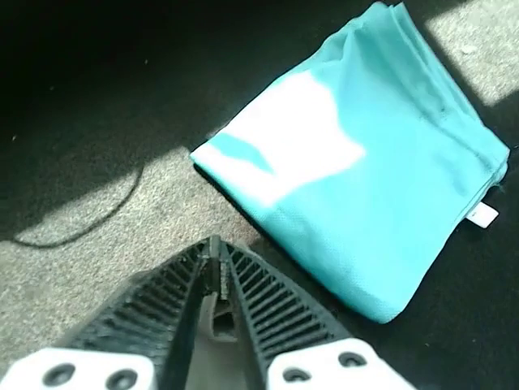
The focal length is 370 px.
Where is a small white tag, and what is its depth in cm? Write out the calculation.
Pixel: (482, 214)
Opposite edges: (476, 224), (488, 205)
Size in the image = √((488 - 476)² + (224 - 205)²) = 22 px
True size ≈ 1.4 cm
Depth = focal length · true size / size in the image = 370 · 1.4 / 22 = 23.5 cm
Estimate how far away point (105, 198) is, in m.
0.198
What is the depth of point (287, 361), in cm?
7.5
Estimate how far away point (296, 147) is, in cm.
20.1
